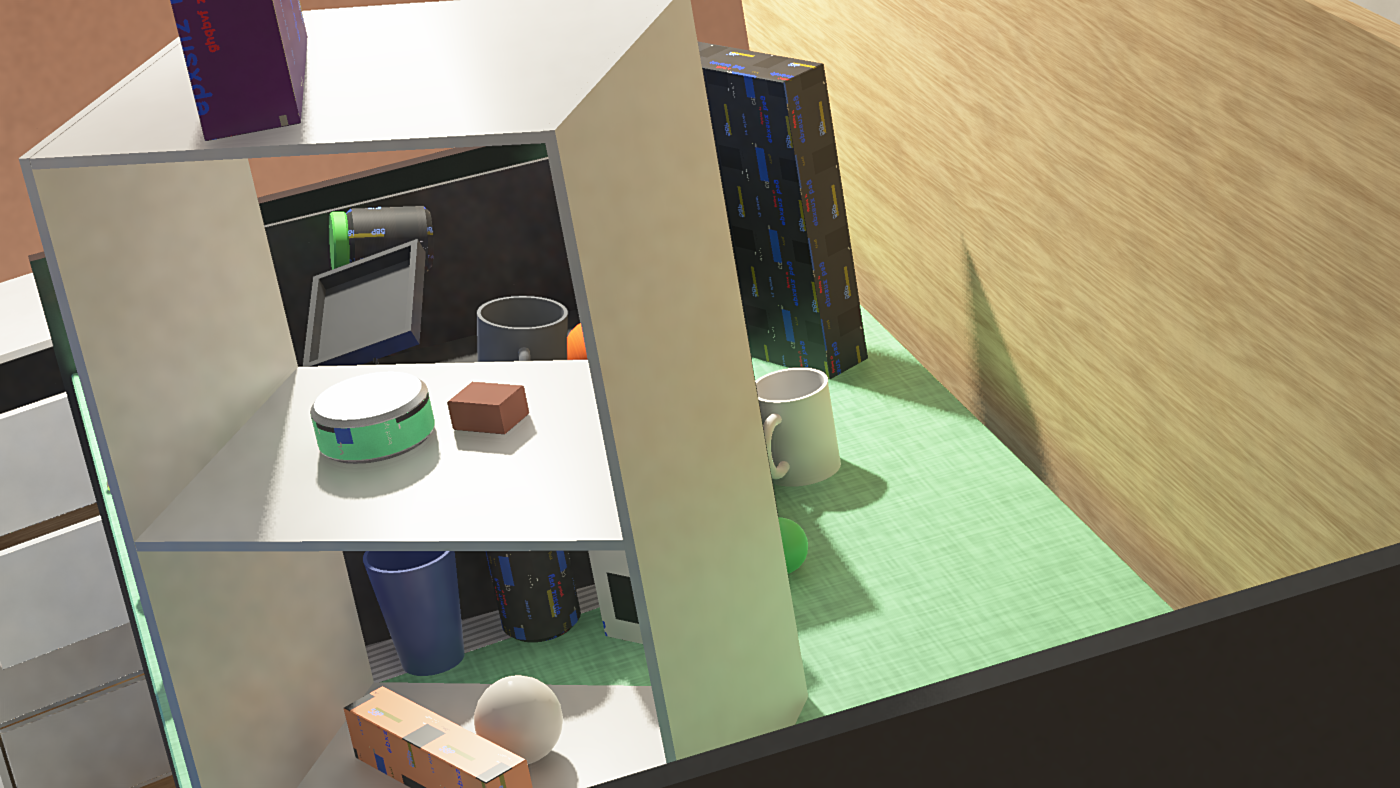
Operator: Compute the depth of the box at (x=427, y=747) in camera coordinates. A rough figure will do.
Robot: 2.1 meters
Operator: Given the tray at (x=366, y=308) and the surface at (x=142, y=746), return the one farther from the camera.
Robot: the surface at (x=142, y=746)
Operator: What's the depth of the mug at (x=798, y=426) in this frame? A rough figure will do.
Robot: 2.5 meters
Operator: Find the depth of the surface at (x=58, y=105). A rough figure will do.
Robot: 5.3 meters
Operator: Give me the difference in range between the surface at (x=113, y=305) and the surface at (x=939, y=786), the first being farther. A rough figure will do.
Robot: 0.5 meters
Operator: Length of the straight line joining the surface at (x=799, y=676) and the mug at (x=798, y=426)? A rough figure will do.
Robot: 0.4 meters
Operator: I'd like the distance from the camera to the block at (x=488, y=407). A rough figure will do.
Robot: 2.0 meters
